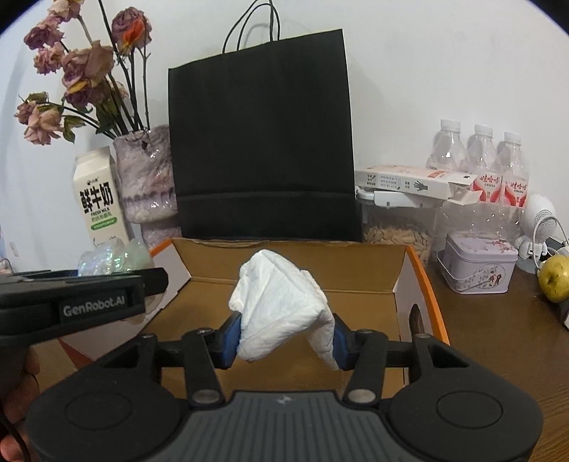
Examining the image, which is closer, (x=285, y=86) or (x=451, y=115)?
(x=285, y=86)

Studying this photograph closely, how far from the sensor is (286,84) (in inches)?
10.06

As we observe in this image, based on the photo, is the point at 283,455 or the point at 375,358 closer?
the point at 283,455

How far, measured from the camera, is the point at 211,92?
283mm

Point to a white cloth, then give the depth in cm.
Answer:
[280, 309], 11.8 cm

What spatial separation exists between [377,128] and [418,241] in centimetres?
18.4

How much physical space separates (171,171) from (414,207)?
0.344 meters

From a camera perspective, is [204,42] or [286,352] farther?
[204,42]

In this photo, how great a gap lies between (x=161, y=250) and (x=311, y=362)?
24.4 cm

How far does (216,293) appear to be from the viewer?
1.146ft

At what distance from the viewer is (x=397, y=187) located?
0.923ft

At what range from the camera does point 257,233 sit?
1.146 ft

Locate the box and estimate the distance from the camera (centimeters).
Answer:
(359, 273), 31.1 centimeters

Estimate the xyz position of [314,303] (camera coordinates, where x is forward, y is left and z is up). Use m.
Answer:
(0.111, -0.012, -0.020)

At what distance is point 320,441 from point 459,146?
1.377 ft

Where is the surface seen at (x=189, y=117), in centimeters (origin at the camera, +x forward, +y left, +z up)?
(30.3, 12.9, 18.6)

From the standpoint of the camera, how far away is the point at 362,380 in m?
0.063

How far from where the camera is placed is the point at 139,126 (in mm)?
313

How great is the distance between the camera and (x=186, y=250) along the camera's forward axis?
36.1 cm
